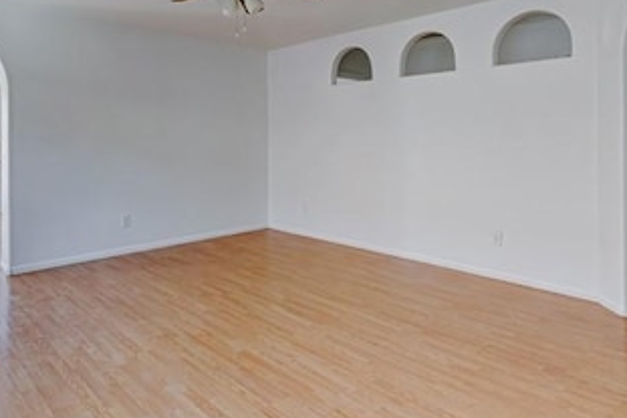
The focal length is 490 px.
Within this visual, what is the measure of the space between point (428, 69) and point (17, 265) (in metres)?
4.89

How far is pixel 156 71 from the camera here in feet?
17.5

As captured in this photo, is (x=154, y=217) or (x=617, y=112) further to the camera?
(x=154, y=217)

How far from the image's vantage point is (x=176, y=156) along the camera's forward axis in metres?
5.71

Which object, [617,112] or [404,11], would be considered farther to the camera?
[404,11]

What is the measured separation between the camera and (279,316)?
368 cm

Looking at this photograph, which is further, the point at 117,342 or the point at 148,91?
the point at 148,91

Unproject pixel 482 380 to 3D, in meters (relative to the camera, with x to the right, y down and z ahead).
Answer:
(0.86, 0.87, 2.87)

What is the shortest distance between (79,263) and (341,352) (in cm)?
307

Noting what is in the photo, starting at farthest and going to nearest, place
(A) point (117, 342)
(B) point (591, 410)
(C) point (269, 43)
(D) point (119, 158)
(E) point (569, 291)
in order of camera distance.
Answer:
(C) point (269, 43), (D) point (119, 158), (E) point (569, 291), (A) point (117, 342), (B) point (591, 410)

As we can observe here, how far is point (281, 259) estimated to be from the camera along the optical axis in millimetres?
5285

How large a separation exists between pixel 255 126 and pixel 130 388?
177 inches

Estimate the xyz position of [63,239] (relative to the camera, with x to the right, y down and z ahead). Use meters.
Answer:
(-2.53, 0.28, 4.78)

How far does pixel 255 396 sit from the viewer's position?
8.51 feet

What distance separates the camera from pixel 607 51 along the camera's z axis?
374 cm

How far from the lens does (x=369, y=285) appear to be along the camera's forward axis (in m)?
4.46

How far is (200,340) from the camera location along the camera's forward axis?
3231 millimetres

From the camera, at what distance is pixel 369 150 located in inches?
221

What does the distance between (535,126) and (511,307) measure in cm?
153

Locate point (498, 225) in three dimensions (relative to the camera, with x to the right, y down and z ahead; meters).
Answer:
(1.62, 0.10, 4.68)

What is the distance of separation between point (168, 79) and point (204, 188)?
4.67ft

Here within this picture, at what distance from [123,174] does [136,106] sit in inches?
30.4

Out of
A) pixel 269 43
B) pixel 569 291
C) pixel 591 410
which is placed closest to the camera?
pixel 591 410
